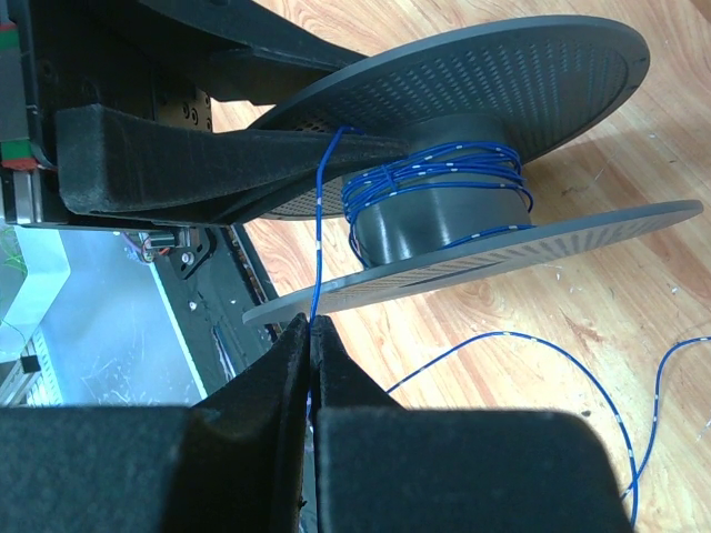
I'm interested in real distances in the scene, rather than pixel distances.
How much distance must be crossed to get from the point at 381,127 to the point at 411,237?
0.144 feet

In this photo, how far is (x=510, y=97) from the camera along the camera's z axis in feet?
0.603

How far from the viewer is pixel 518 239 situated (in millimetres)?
140

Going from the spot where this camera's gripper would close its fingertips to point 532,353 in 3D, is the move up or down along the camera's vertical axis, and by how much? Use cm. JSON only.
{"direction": "down", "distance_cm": 3.7}

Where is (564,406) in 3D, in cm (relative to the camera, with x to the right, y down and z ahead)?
(12.9, 8.6, 29.9)

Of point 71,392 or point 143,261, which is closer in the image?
point 143,261

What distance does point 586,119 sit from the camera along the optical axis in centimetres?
21.7

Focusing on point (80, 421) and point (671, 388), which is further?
point (671, 388)

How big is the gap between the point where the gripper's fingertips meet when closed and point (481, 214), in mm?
80

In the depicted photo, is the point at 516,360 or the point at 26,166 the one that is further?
the point at 516,360

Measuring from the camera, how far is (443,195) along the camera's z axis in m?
0.186

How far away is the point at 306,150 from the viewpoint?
15.1 centimetres

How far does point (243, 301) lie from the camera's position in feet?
1.532

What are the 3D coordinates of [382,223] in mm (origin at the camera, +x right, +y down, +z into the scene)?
(11, -18, 198)

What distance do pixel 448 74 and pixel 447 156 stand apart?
3.6cm

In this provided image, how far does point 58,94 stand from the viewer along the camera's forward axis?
0.341 ft

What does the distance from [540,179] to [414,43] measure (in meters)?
0.187

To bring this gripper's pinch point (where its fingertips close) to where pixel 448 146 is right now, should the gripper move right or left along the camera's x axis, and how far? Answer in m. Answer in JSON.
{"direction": "right", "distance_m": 0.049}

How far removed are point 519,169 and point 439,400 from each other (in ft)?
0.645

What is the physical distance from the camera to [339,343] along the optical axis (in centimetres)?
11.8

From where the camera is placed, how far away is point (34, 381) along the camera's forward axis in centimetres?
77.7

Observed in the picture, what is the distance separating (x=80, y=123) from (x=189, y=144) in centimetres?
2.7

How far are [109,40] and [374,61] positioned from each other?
75mm

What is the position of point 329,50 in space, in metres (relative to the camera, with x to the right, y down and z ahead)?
(-0.009, -0.070, 0.155)

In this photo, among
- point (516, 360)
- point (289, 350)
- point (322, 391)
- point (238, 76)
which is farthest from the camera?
point (516, 360)

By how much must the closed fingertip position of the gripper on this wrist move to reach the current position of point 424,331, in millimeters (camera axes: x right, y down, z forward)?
(63, 29, 204)

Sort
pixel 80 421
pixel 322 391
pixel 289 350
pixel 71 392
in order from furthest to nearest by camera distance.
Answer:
pixel 71 392 > pixel 289 350 > pixel 322 391 > pixel 80 421
